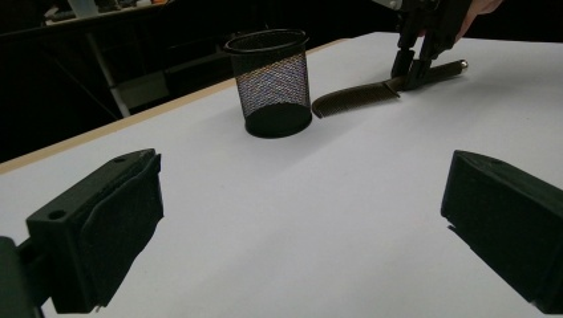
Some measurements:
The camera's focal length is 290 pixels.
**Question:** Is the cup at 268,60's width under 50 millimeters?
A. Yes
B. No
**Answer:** B. No

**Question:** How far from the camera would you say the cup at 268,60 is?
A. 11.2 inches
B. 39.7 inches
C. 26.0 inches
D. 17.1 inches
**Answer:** A. 11.2 inches

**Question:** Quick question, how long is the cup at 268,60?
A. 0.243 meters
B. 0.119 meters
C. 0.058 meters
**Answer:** B. 0.119 meters

